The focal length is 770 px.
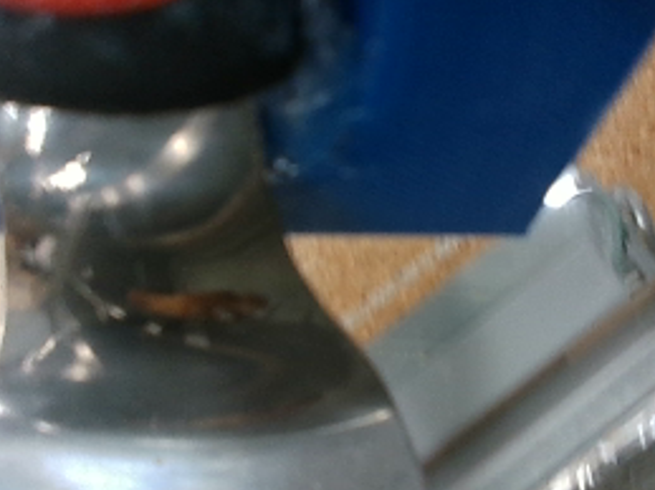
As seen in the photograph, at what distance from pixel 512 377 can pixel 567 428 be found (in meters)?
0.014

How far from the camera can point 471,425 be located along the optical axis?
5.55 inches

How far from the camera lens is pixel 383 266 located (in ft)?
0.689

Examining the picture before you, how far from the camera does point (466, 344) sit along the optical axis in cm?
14.3

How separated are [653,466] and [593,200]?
0.159 ft

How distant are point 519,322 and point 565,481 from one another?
0.096 feet

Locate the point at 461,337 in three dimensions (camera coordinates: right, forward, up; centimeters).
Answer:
(2.5, 14.3, -1.7)

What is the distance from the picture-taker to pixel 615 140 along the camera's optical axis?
214mm

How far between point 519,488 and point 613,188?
0.114 metres

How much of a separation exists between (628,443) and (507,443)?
0.020 m

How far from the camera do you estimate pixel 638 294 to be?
14.1 cm

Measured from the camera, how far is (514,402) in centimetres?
14.0

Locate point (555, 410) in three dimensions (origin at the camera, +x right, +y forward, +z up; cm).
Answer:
(3.9, 13.3, -2.9)

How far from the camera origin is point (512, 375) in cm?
14.2

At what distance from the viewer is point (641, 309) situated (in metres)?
0.139

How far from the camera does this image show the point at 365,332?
8.28 inches

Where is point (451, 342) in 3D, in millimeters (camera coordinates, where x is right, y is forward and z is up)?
(23, 143, -18)
